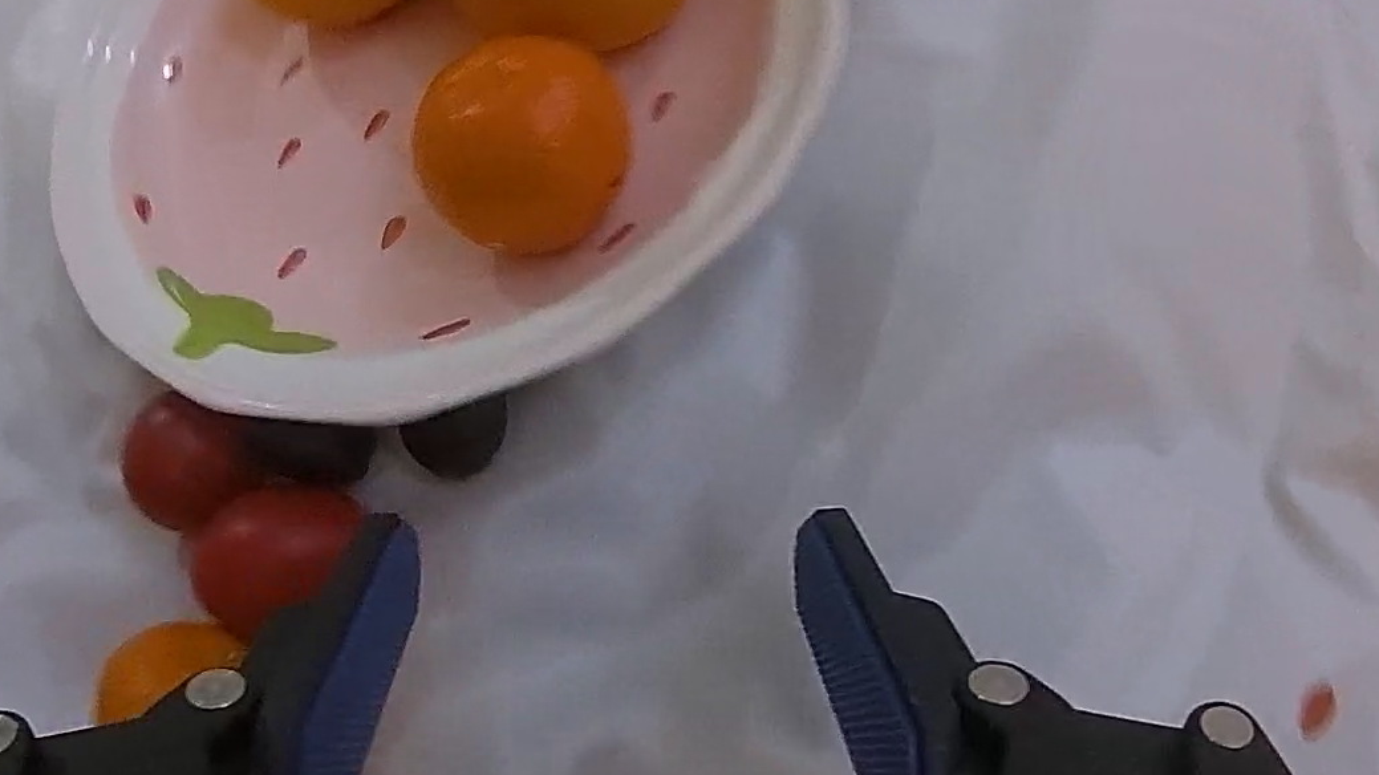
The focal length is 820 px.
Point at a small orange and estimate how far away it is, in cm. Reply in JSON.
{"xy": [518, 136], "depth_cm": 14.5}
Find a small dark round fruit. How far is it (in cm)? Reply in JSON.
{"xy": [458, 442], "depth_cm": 15.4}
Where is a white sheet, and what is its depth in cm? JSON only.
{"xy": [1219, 292], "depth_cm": 13.5}
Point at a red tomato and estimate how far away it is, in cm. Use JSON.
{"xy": [275, 543], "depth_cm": 14.2}
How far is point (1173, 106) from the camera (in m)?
0.15
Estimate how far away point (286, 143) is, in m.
0.20
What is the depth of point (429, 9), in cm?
19.9
